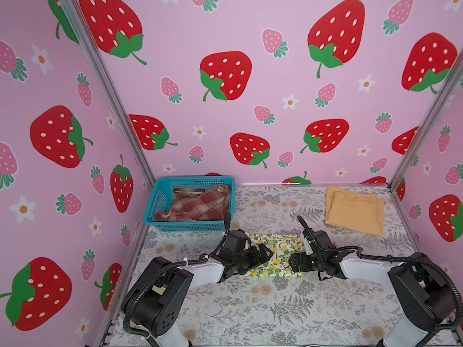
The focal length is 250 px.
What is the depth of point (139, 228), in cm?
113.4
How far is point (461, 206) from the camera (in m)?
0.854
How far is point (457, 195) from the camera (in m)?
0.875
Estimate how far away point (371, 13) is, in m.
0.752
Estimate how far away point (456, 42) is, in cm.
80.8
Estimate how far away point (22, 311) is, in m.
0.578
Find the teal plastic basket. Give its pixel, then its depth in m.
(162, 193), 1.134 m
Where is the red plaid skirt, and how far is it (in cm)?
(209, 204), 110.7 cm
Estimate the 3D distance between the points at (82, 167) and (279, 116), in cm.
70.7
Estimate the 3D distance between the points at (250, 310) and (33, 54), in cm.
93.0
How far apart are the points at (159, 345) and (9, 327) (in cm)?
33.4
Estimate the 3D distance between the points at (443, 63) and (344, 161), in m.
0.482
